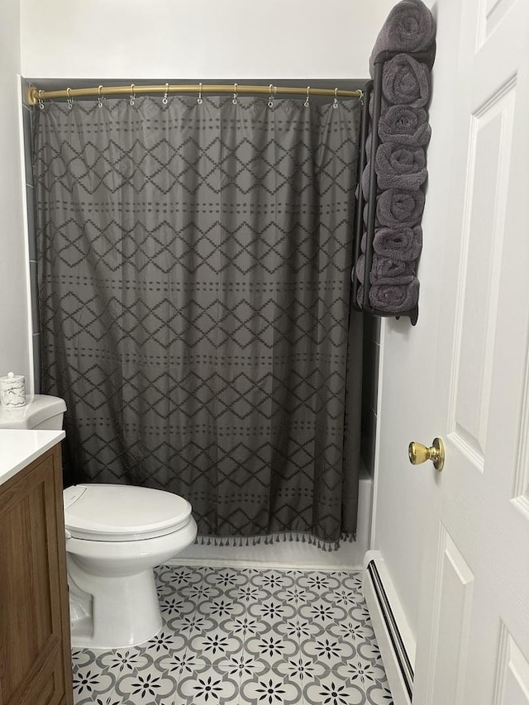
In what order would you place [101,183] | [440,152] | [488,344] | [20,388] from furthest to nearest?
[101,183] > [20,388] > [440,152] > [488,344]

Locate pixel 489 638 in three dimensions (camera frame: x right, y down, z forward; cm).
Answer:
(33, 42, 77)

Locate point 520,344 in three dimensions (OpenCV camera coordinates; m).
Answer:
(0.34, -0.01, 0.69)

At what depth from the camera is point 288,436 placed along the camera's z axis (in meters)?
2.20

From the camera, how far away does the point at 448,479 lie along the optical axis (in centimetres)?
98

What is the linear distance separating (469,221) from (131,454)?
172 cm

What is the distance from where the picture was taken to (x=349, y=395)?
216 cm

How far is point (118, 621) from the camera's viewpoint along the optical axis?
70.9 inches

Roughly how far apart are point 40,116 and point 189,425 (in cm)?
137

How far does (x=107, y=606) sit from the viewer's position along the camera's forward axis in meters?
1.80

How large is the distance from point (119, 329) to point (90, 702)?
1284 millimetres

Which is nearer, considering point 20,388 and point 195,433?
point 20,388

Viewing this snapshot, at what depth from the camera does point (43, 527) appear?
126 centimetres

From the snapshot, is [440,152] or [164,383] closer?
[440,152]

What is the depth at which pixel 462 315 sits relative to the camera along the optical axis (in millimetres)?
930

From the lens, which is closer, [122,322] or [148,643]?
[148,643]

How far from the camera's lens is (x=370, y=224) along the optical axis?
164 cm

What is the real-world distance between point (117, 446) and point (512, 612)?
180cm

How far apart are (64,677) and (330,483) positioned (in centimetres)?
115

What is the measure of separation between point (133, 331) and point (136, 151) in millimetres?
709

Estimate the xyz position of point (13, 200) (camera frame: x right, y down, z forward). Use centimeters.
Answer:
(-97, -59, 202)

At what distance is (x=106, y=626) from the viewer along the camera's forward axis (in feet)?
5.91

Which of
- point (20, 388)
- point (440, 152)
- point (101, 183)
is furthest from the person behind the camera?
point (101, 183)
